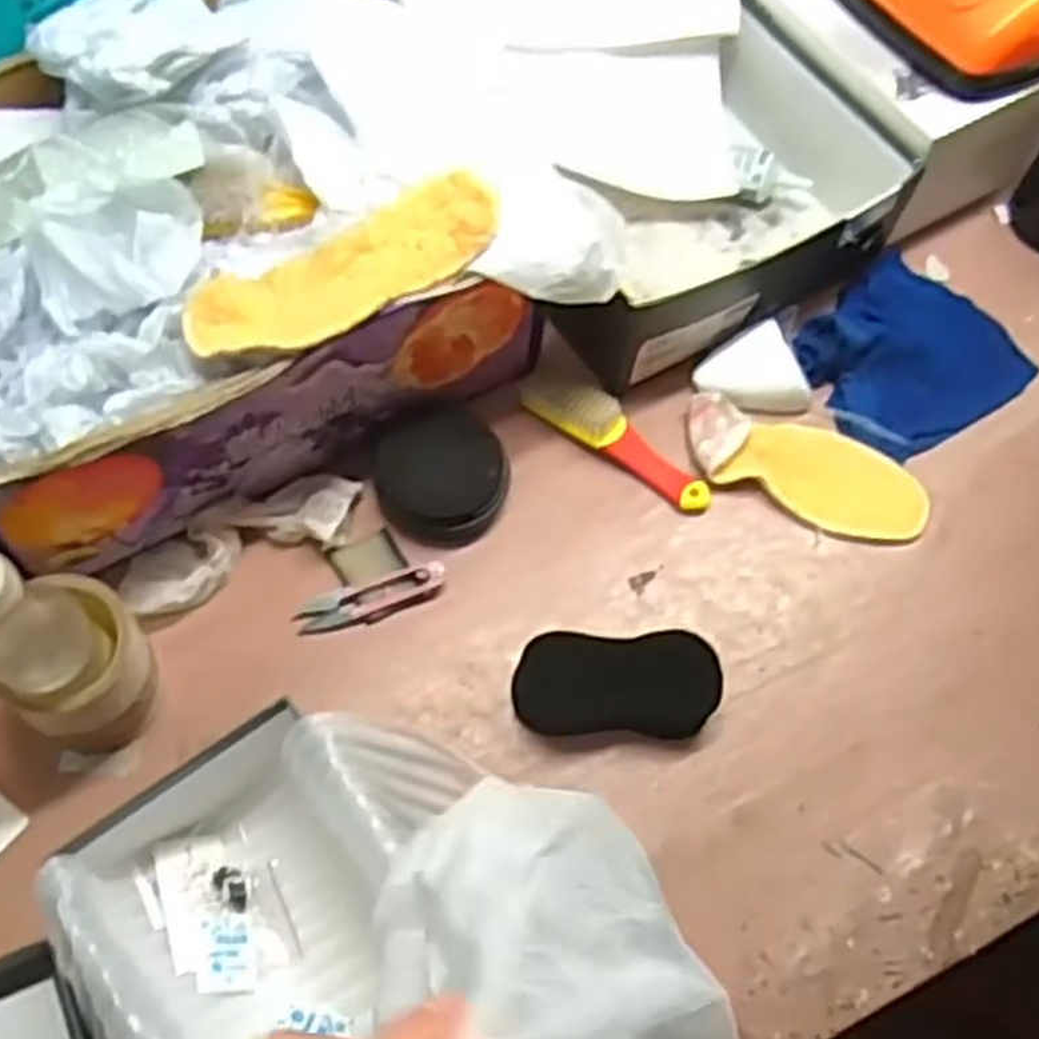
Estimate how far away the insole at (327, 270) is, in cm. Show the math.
Edges: (188, 347), (497, 206)
Physical size ~ 20.5 cm
Size in the image = sqrt((497 - 188)**2 + (347 - 206)**2) = 340 px
Focal length ~ 1040 px
Distance from the camera = focal length * physical size / size in the image = 1040 * 20.5 / 340 = 62.7 cm
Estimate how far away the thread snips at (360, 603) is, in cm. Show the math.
Edges: (295, 626), (445, 575)
Physical size ~ 10.7 cm
Size in the image = sqrt((445 - 295)**2 + (626 - 575)**2) = 158 px
Distance from the camera = focal length * physical size / size in the image = 1040 * 10.7 / 158 = 70.4 cm
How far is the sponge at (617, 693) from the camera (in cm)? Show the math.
Edges: (510, 686), (723, 686)
Physical size ~ 13.8 cm
Size in the image = 723 - 510 = 213 px
Distance from the camera = focal length * physical size / size in the image = 1040 * 13.8 / 213 = 67.4 cm
